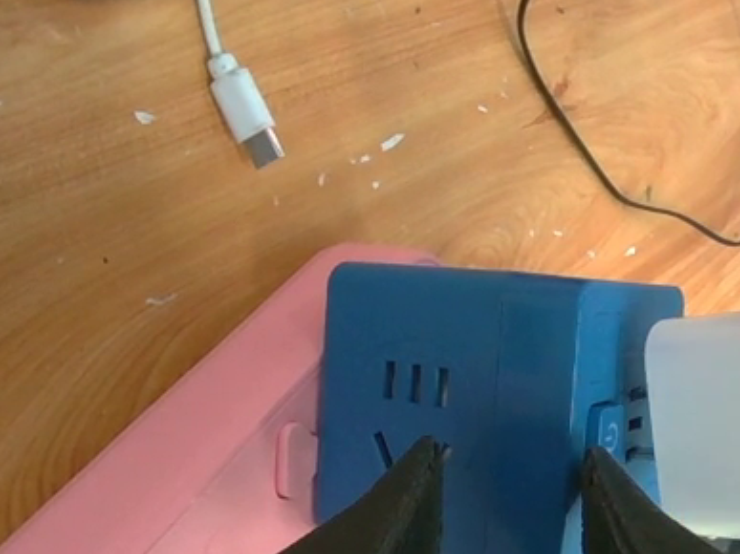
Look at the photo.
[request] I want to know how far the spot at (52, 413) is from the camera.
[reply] 0.183 m.
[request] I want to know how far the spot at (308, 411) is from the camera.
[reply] 0.174 m.
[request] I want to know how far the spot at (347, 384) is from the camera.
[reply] 0.172 m.
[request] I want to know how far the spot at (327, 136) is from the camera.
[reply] 0.223 m.
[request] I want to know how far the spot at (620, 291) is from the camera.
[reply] 0.149 m.
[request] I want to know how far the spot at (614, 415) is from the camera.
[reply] 0.147 m.
